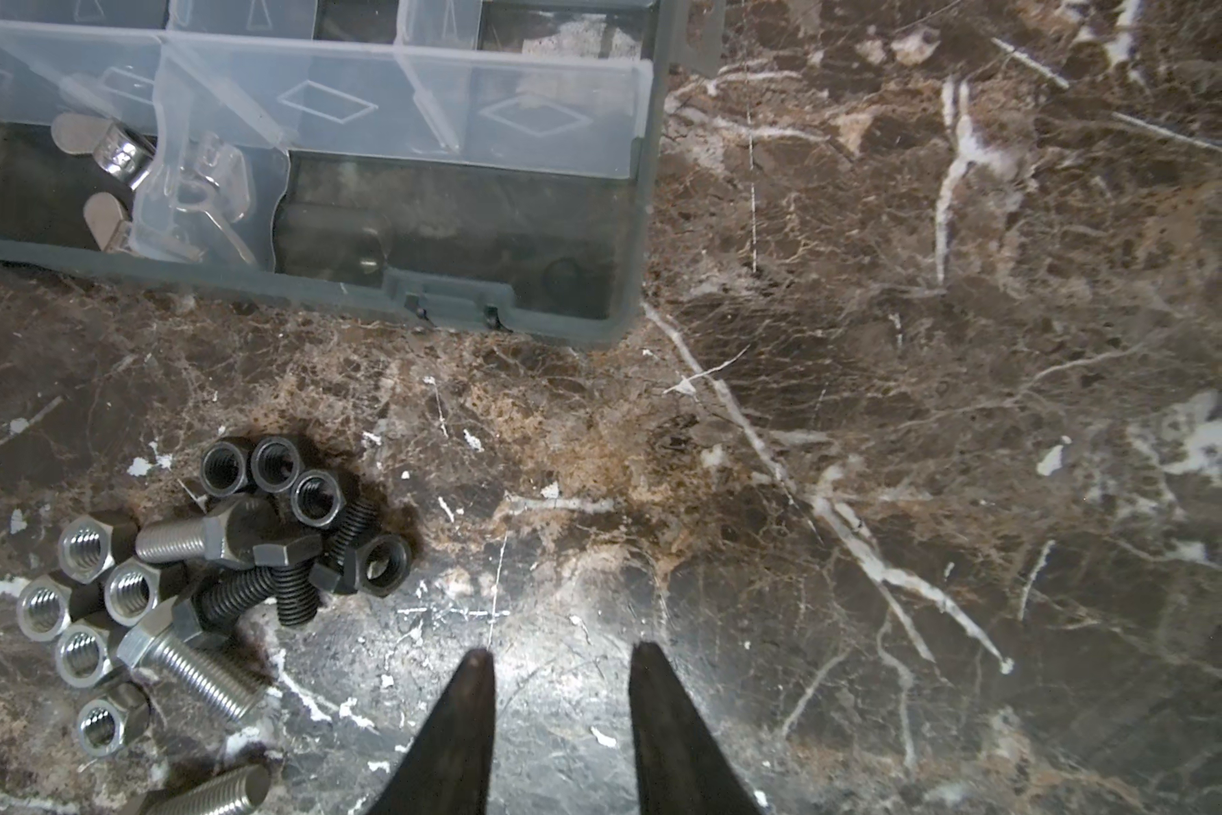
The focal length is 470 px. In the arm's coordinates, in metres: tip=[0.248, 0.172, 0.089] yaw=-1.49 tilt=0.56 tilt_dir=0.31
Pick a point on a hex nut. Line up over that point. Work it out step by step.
Hex nut: at (95, 543)
Spot straight below the gripper: (590, 568)
Gap right in the picture ≈ -0.205 m
Gap up in the picture ≈ 0.007 m
Picture right, in the arm's axes = (cos(yaw), sin(yaw)) = (cos(-1.49), sin(-1.49)) = (0.081, -0.997)
Picture up, in the arm's axes = (-sin(yaw), cos(yaw)) = (0.997, 0.081)
Move = gap right × picture right + gap up × picture up = -0.205 × (0.081, -0.997) + 0.007 × (0.997, 0.081) = (-0.010, 0.205) m
Goal = tip + move = (0.248, 0.172) + (-0.010, 0.205) = (0.238, 0.377) m
Length of the move = √((-0.010)² + 0.205²) = 0.205 m
Lined up before moving (within 0.02 m)? 0.205 ≥ 0.02, so no
